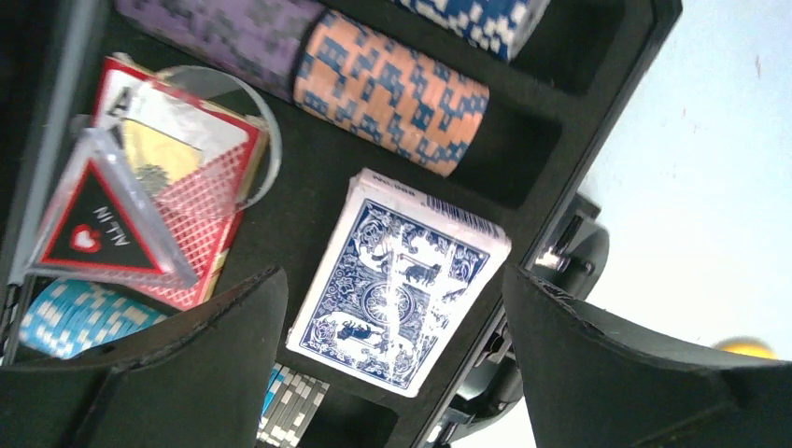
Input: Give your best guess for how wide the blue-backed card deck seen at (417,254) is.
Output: 6.8 cm
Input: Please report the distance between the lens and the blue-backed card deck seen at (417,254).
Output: 17.1 cm
